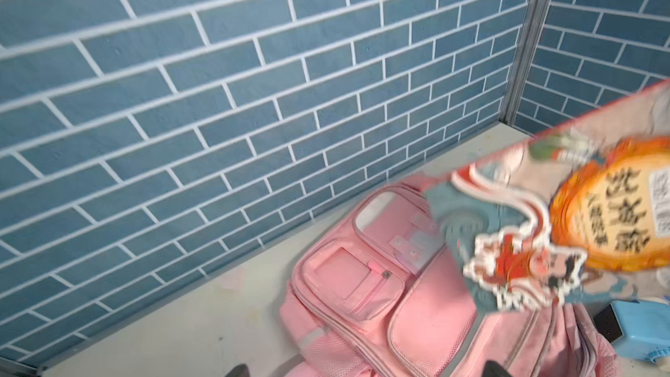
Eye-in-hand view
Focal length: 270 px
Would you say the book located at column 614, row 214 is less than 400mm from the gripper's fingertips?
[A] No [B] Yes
B
